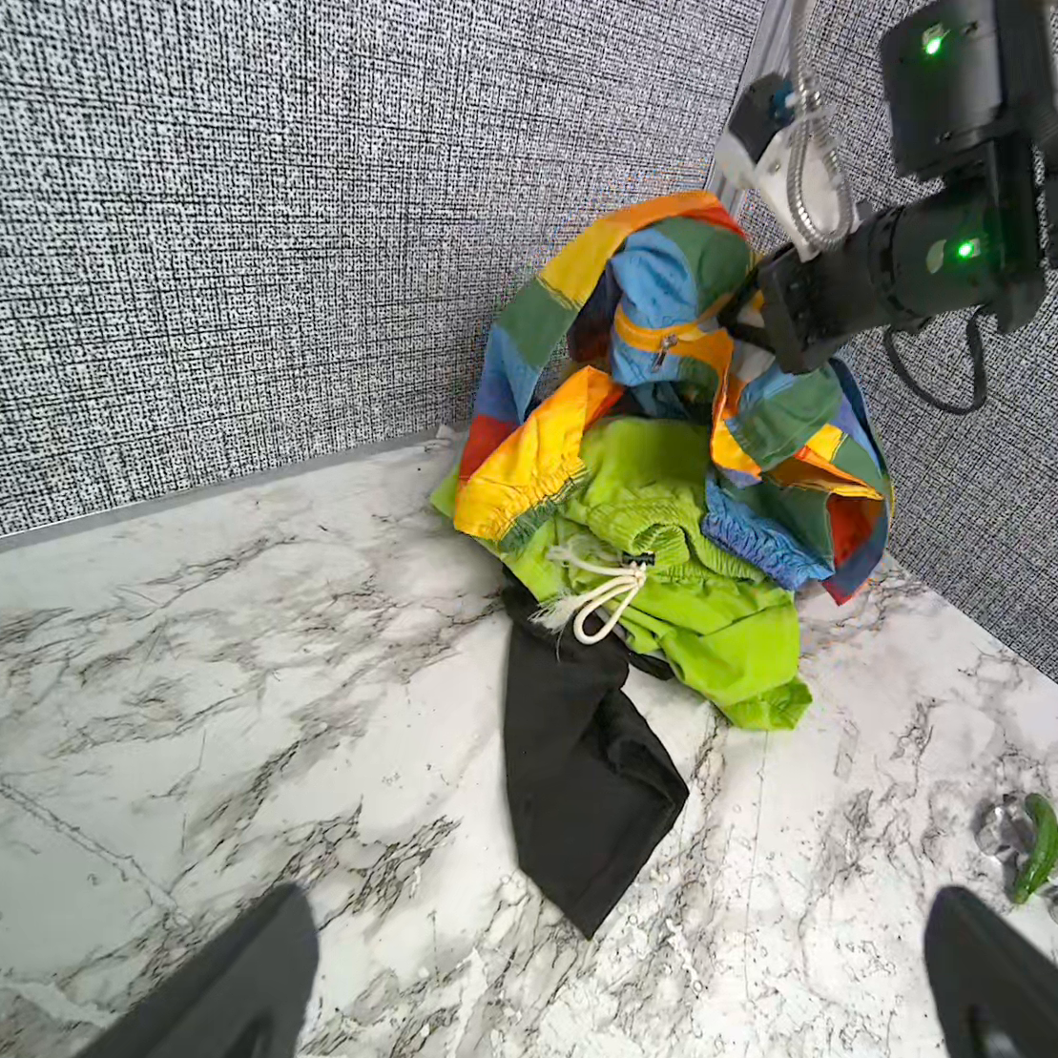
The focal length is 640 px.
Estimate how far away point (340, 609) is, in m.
0.451
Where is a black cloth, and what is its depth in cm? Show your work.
Position in the image: (595, 788)
Edge pixels: (505, 761), (666, 751)
Span in the image = √((666 − 505)² + (761 − 751)²) = 161 px
Actual span ≈ 10.7 cm
Distance = focal length × actual span / span in the image = 640 × 10.7 / 161 = 42.5 cm
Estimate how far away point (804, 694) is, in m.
0.483
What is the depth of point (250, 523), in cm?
48.2
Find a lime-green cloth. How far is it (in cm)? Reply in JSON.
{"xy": [710, 613], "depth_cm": 46.3}
